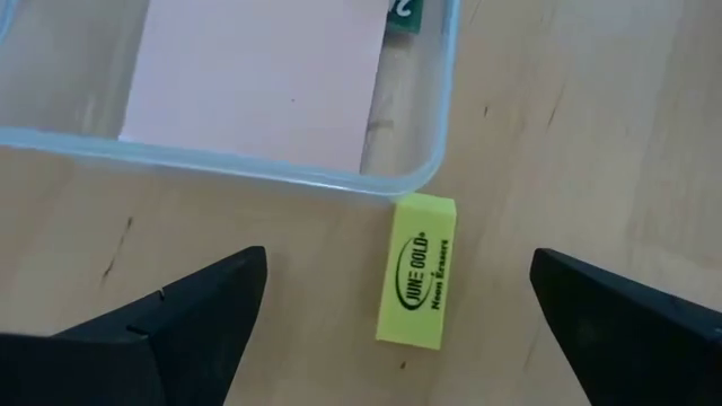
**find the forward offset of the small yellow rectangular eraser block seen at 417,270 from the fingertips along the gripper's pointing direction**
9 mm.

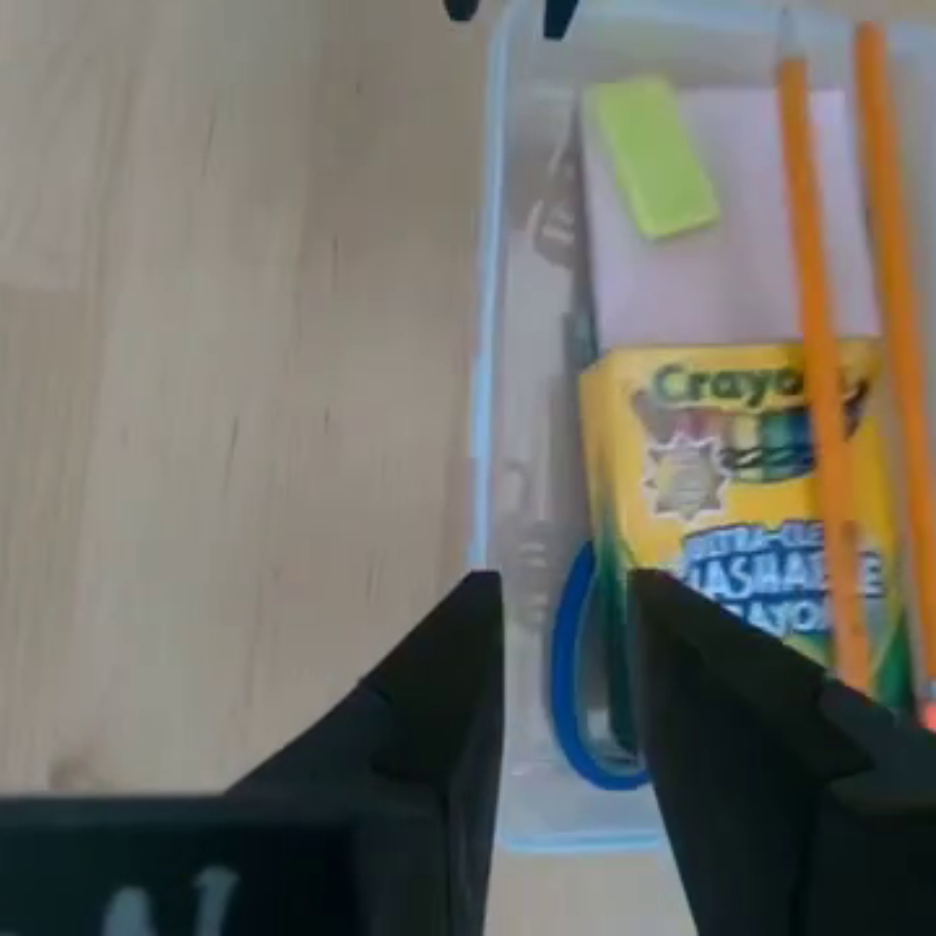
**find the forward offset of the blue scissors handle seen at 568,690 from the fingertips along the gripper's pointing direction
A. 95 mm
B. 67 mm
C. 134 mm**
A. 95 mm

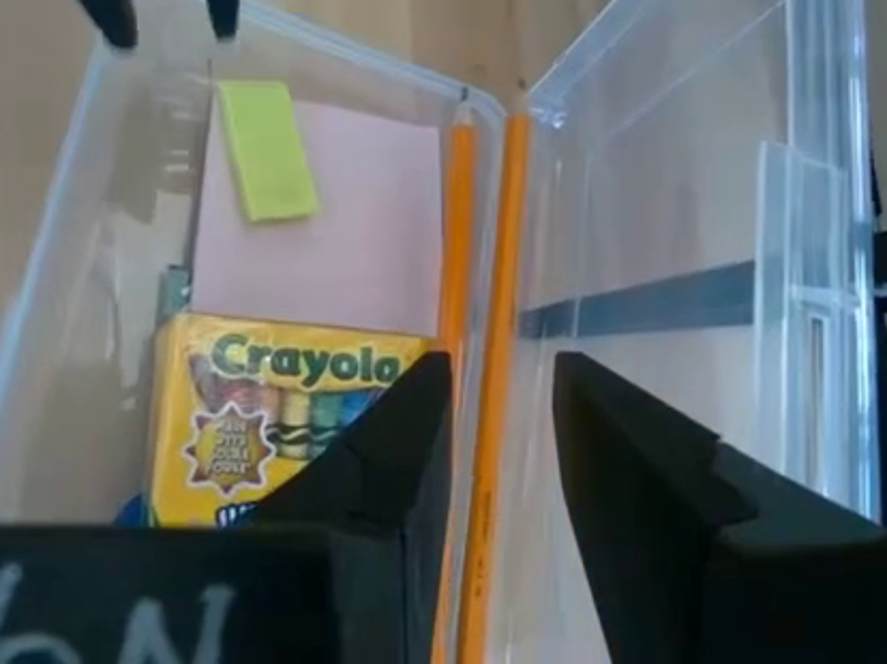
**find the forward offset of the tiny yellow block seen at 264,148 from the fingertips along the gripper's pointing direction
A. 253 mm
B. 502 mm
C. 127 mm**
C. 127 mm

